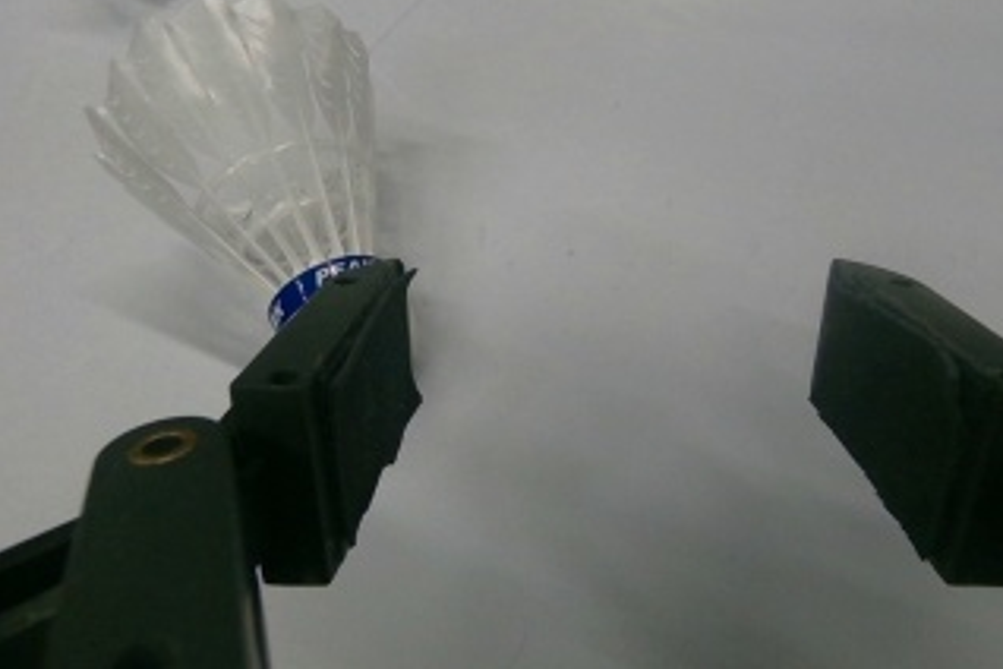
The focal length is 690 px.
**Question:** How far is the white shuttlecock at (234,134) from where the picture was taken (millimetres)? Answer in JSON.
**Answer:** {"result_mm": 134}

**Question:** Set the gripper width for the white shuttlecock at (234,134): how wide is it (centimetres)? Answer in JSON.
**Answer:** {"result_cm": 6}

